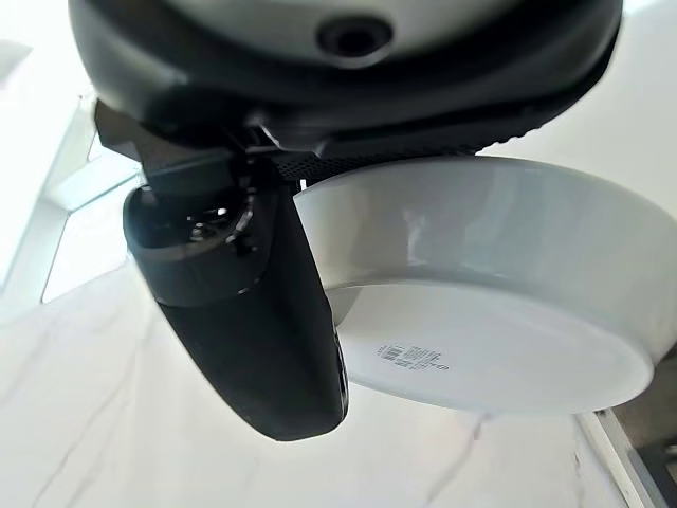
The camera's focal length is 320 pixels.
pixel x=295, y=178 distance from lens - 10 centimeters
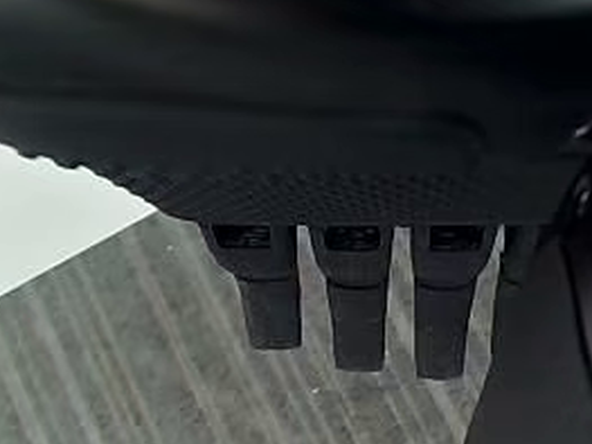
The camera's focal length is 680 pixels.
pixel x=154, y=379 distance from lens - 63 centimeters
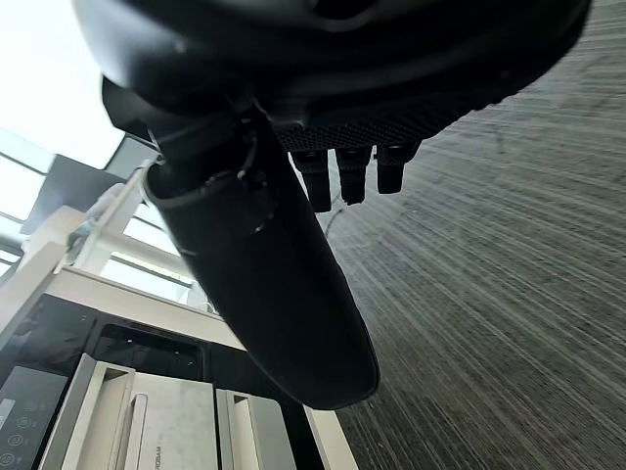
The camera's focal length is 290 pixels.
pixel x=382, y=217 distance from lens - 106 centimeters
